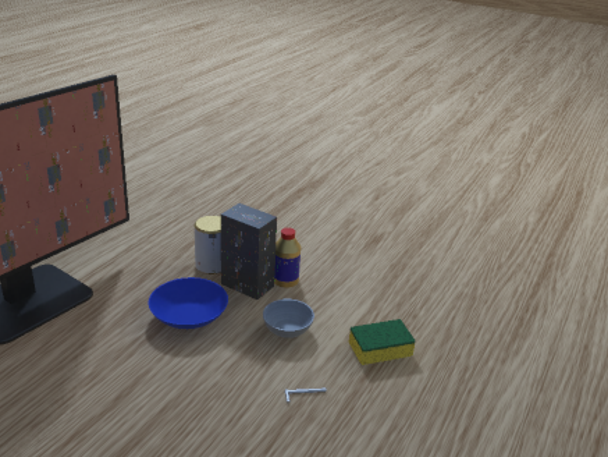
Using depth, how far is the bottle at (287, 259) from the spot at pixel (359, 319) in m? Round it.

0.2

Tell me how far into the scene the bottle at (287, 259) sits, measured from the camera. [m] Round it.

1.4

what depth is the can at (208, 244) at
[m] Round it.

1.4

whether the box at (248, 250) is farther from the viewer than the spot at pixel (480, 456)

Yes

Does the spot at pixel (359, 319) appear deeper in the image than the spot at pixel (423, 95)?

No

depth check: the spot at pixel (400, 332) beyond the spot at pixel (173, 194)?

No

